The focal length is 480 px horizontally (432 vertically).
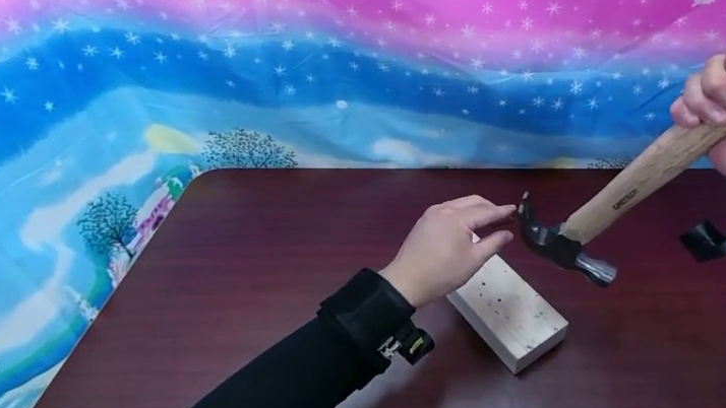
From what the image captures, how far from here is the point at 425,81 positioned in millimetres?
651

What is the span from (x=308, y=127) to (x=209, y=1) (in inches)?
9.25

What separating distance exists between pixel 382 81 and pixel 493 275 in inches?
13.70

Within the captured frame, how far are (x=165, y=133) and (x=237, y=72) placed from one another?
0.20 metres

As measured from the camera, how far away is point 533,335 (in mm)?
523

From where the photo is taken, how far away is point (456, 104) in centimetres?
67.9

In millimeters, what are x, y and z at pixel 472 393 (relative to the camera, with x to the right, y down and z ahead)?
(119, 225, 535)

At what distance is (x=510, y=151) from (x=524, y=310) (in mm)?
303

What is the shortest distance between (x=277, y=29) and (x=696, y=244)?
23.11 inches

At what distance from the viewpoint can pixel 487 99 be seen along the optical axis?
64.1 centimetres

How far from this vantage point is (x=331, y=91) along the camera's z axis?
733 mm

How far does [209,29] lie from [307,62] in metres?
0.13

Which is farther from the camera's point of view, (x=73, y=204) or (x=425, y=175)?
(x=425, y=175)

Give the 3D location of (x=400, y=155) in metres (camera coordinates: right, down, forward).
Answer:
(0.061, -0.088, 0.802)

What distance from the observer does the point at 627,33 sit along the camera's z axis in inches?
22.10

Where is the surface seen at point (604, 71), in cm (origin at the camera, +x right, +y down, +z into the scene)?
(33.5, -20.6, 60.7)

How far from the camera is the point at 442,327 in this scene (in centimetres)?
60.6

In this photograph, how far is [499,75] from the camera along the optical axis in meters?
0.61

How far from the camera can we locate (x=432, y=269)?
417 mm
